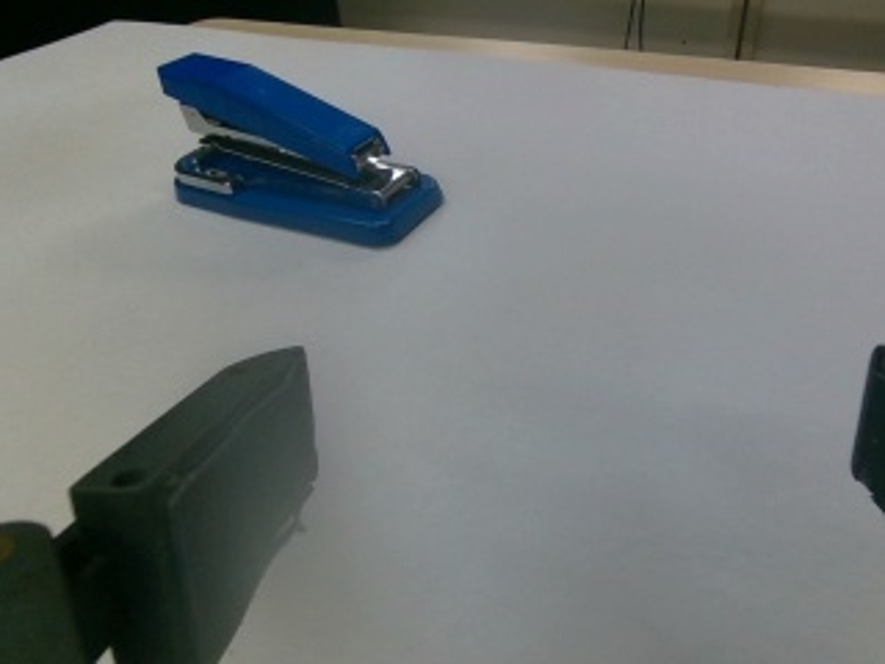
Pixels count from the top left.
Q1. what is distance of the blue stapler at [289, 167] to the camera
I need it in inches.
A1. 10.5

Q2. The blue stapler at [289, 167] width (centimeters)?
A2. 5.9

